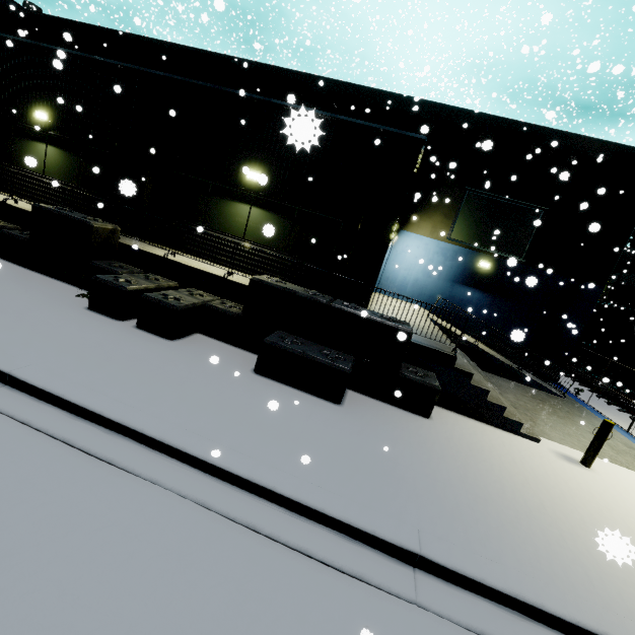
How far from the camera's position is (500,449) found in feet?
22.7

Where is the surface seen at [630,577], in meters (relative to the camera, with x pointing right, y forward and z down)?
(4.23, 4.35, 3.52)

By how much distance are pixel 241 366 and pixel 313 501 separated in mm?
3715

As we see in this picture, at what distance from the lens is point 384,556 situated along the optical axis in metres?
3.78

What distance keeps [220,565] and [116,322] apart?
603 cm

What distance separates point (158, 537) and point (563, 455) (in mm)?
8616

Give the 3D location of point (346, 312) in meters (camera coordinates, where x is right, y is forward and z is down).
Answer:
(0.66, 7.35, -0.10)

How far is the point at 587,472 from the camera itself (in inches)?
281

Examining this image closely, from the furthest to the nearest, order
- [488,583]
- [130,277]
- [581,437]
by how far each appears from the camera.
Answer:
[581,437] > [130,277] > [488,583]

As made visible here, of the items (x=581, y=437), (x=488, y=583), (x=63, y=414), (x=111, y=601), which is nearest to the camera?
(x=111, y=601)

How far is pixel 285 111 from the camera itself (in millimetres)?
9544

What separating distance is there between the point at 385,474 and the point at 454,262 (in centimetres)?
1440

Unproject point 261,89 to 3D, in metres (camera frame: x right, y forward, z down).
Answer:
(-2.97, 17.31, -12.06)

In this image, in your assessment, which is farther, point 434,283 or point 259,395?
point 434,283

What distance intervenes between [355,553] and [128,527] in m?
2.46

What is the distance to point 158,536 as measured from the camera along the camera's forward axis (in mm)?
3306

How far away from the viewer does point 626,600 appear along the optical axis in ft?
13.0

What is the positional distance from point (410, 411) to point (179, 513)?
17.3 feet

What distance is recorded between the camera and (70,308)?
290 inches

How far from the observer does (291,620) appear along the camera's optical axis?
9.64 ft

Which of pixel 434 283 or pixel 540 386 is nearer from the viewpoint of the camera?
pixel 540 386

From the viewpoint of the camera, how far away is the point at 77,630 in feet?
8.04
